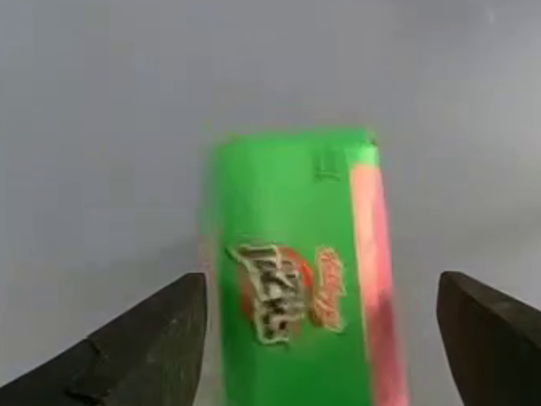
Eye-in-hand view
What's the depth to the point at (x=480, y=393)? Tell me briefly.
In camera coordinates, the point at (x=480, y=393) has a depth of 0.087 meters.

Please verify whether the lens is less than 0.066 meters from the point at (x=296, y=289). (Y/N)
N

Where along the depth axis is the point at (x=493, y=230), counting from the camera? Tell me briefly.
Measured from the camera, the point at (x=493, y=230) is 0.255 meters away.

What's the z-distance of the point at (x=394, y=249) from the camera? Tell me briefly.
The point at (x=394, y=249) sits 0.243 meters from the camera.

